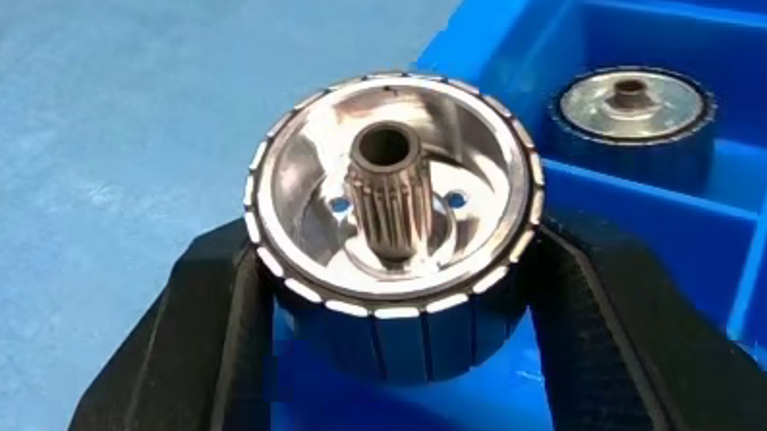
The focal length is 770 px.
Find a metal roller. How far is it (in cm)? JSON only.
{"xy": [395, 196], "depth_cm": 8.6}
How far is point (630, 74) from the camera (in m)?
0.187
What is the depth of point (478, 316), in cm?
8.7
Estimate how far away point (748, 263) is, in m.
0.128
